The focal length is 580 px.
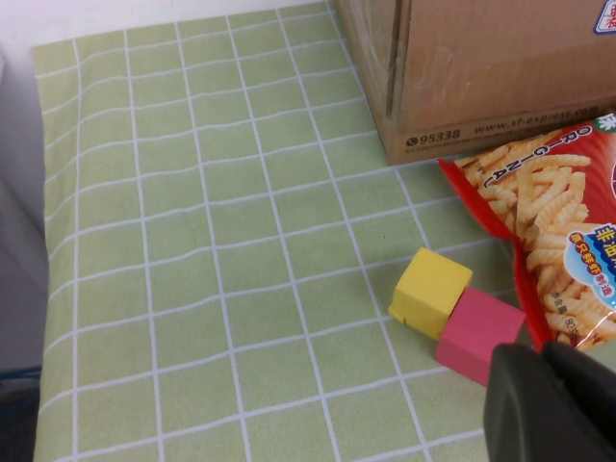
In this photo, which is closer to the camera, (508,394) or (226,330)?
(508,394)

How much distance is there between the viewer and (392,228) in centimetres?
41.1

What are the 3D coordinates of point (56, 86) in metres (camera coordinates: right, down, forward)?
(-0.227, -0.140, 0.535)

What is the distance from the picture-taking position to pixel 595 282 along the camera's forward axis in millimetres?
315

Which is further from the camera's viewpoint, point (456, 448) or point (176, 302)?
point (176, 302)

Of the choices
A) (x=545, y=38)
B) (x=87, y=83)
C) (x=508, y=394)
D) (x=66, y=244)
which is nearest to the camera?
(x=508, y=394)

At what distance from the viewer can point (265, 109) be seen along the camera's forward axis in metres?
0.490

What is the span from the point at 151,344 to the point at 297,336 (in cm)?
9.3

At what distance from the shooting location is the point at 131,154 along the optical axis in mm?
468

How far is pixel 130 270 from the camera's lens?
403 mm

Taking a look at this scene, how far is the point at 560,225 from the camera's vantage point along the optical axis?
0.335m

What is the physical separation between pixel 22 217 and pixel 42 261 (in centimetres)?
7.7

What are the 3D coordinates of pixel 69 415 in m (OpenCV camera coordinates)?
(-0.139, 0.104, 0.347)

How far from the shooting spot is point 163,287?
1.291ft

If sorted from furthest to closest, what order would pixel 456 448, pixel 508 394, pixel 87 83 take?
pixel 87 83 > pixel 456 448 > pixel 508 394

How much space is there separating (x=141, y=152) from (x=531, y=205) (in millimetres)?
295

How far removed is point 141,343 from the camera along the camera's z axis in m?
0.371

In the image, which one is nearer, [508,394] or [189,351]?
[508,394]

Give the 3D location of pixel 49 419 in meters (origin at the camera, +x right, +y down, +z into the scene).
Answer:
(-0.152, 0.107, 0.350)

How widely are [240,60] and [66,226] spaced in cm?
21.5

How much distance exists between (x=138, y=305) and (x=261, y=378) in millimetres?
100

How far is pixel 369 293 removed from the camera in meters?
0.382

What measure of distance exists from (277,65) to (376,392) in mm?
310
